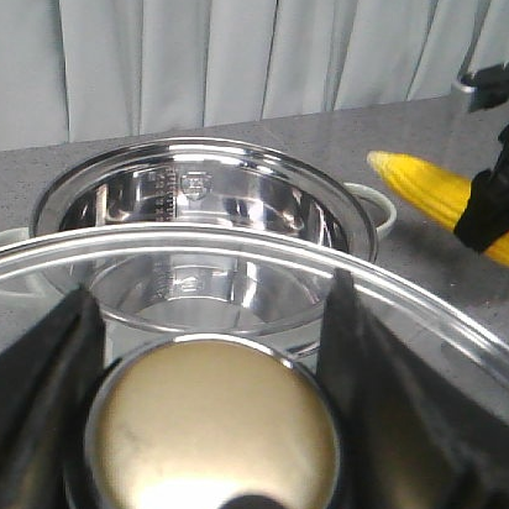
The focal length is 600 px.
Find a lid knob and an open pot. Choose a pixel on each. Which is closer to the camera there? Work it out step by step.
Lid knob: at (218, 440), depth ≈ 9.0 cm
Open pot: at (199, 187), depth ≈ 52.5 cm
Compare the depths: 9.0 < 52.5
Closer: lid knob
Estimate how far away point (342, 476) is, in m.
0.09
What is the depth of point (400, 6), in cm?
88.0
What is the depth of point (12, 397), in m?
0.08
